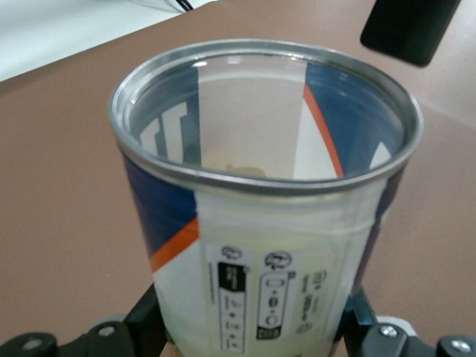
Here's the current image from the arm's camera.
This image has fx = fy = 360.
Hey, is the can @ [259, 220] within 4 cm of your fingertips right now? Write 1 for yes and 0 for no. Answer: 0
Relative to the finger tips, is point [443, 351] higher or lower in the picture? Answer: lower
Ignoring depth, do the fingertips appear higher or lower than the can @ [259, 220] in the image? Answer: lower
